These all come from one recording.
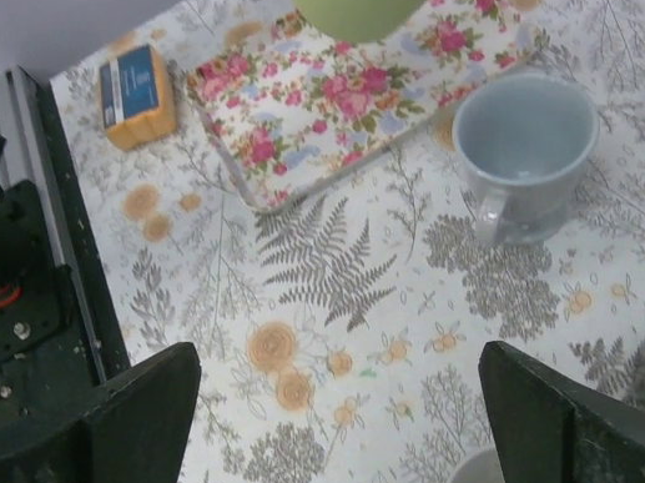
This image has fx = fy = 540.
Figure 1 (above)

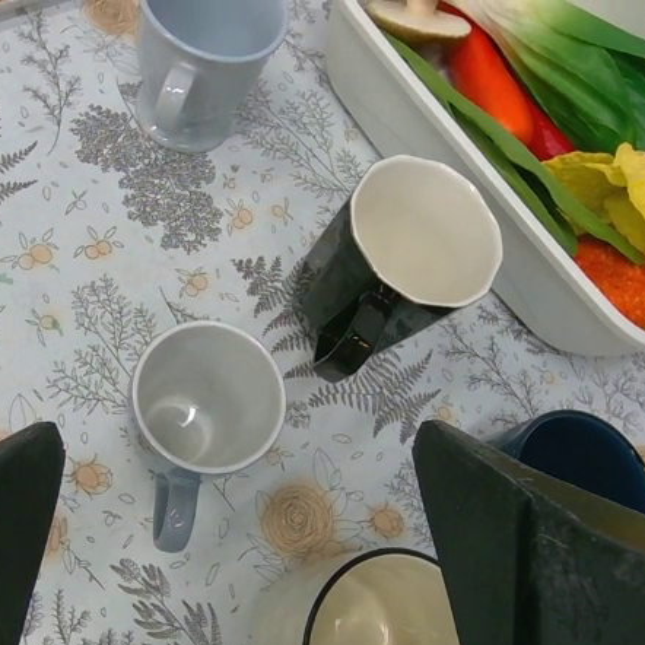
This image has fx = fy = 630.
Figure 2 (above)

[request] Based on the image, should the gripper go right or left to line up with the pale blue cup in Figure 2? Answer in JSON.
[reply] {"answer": "left"}
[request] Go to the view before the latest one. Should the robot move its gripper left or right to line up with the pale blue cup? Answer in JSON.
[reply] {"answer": "right"}
